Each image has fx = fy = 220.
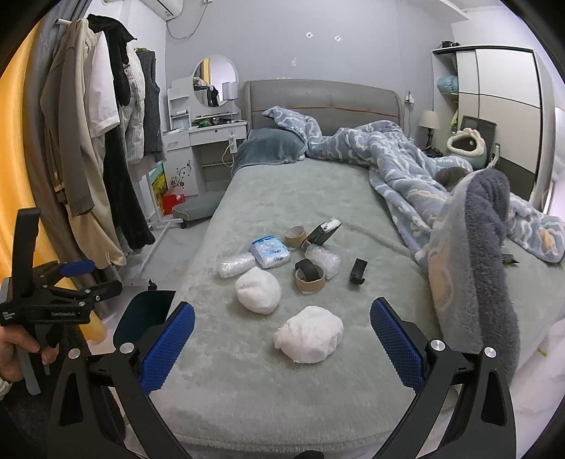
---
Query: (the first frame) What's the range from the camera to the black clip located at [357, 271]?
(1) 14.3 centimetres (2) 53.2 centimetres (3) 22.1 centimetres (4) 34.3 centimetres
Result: 4
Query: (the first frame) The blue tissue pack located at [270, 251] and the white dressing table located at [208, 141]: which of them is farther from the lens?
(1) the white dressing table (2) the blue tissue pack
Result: 1
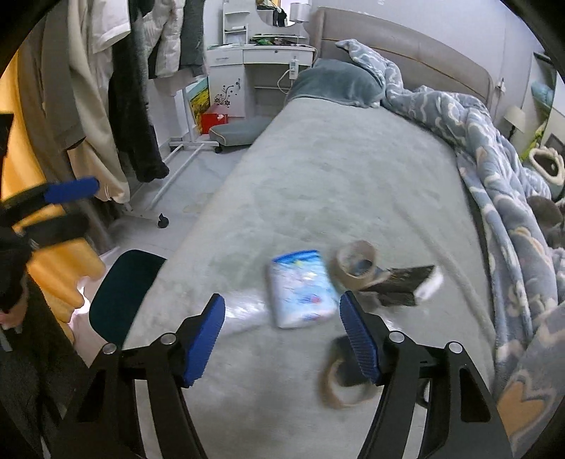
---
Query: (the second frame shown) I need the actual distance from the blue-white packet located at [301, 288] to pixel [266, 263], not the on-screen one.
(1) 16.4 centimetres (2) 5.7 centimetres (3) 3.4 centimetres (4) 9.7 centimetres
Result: 2
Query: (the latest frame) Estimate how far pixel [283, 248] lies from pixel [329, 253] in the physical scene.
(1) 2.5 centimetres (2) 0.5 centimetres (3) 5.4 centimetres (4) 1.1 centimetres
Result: 3
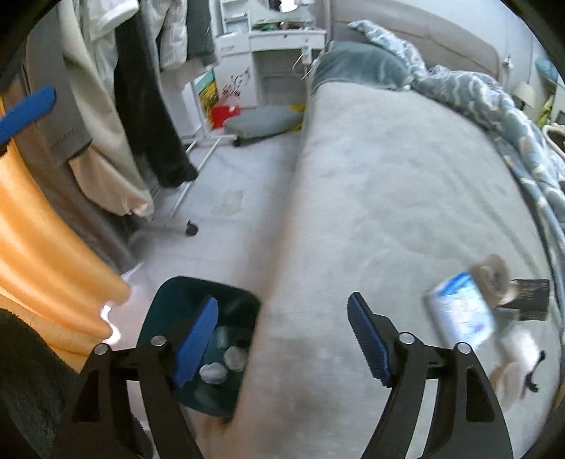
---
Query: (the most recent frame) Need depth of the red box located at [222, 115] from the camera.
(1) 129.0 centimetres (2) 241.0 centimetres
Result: 1
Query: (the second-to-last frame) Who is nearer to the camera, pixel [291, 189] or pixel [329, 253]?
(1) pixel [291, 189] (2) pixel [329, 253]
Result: 2
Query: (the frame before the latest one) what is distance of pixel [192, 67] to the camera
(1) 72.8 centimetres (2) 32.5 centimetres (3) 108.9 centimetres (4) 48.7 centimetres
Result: 1
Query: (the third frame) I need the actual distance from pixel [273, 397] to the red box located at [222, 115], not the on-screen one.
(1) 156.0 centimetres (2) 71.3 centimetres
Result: 1
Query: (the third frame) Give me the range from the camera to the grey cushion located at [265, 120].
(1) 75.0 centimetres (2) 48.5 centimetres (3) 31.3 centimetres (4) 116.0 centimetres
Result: 4
